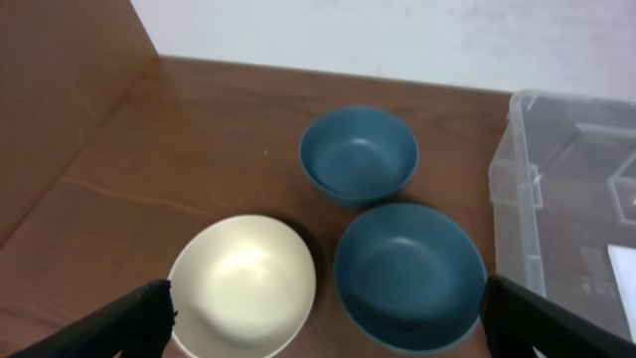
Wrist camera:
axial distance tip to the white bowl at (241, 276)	25.7 centimetres.
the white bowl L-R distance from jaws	Left 10.3 centimetres.
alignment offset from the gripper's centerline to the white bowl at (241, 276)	Left 10.3 centimetres, then down 23.2 centimetres.
